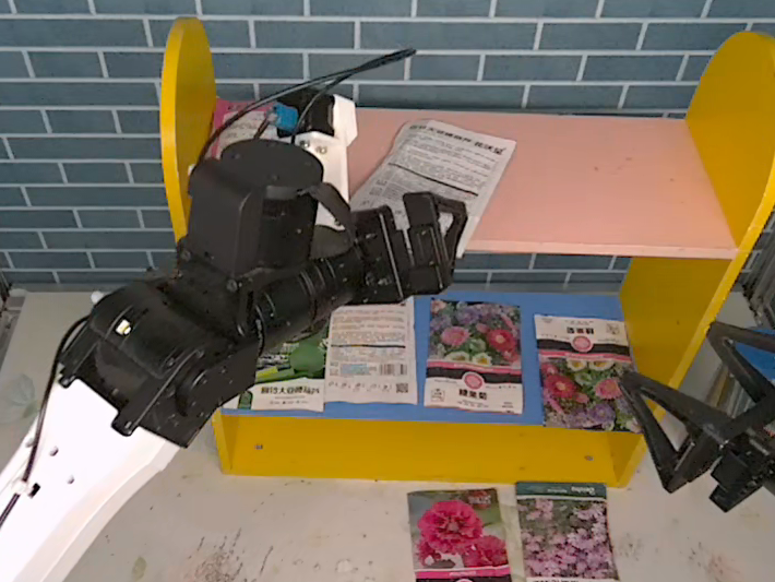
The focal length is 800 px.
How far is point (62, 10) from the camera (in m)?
0.933
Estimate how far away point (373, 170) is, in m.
0.756
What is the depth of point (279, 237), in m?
0.437
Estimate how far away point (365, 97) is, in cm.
102.1
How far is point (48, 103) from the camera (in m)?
1.022
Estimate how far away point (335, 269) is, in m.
0.515
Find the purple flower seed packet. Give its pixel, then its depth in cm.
(565, 529), 96.4 cm
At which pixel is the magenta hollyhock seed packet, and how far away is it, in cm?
(457, 534), 97.2 cm
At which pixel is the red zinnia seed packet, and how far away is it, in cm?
(586, 368), 95.3 cm
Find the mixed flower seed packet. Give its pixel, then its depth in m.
(473, 349), 0.968 m
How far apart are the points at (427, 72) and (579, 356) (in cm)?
39.5
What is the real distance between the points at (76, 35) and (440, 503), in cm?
71.3
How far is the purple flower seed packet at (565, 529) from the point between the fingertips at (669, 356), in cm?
45.3
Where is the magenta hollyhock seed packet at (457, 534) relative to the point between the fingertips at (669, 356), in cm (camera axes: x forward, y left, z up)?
41.1, 9.2, -21.4
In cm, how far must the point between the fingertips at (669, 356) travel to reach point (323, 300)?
24.9
